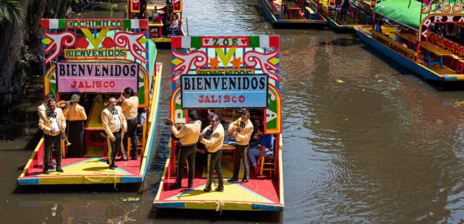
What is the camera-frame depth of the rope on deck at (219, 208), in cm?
1043.8
